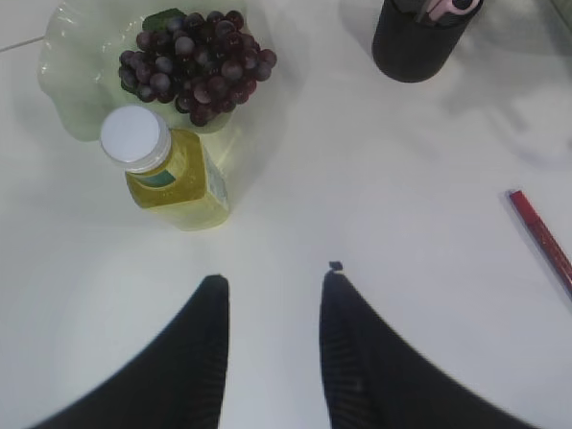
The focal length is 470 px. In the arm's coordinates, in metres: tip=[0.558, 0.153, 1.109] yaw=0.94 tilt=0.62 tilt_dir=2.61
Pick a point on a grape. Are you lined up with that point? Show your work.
Grape: pixel (197, 63)
Where the gripper would land, going straight down: (294, 309)
Error right in the image ≈ -0.090 m
Error up in the image ≈ 0.227 m
Image right, in the arm's axes = (cos(yaw), sin(yaw)) = (cos(0.94), sin(0.94)) = (0.590, 0.808)
Image up, in the arm's axes = (-sin(yaw), cos(yaw)) = (-0.808, 0.590)
Move = error right × image right + error up × image up = -0.090 × (0.590, 0.808) + 0.227 × (-0.808, 0.590) = (-0.237, 0.061) m
Goal = tip + move = (0.558, 0.153) + (-0.237, 0.061) = (0.321, 0.214) m
Length of the move = √((-0.237)² + 0.061²) = 0.245 m
Lined up (within 0.02 m)? 0.245 ≥ 0.02, so no
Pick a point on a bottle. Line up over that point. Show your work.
Bottle: pixel (178, 179)
Where the gripper would land, going straight down: (294, 309)
Error right in the image ≈ -0.082 m
Error up in the image ≈ 0.091 m
Image right, in the arm's axes = (cos(yaw), sin(yaw)) = (cos(0.94), sin(0.94)) = (0.590, 0.808)
Image up, in the arm's axes = (-sin(yaw), cos(yaw)) = (-0.808, 0.590)
Move = error right × image right + error up × image up = -0.082 × (0.590, 0.808) + 0.091 × (-0.808, 0.590) = (-0.122, -0.013) m
Goal = tip + move = (0.558, 0.153) + (-0.122, -0.013) = (0.436, 0.140) m
Length of the move = √((-0.122)² + (-0.013)²) = 0.123 m
Already lined up (within 0.02 m)? 0.123 ≥ 0.02, so no
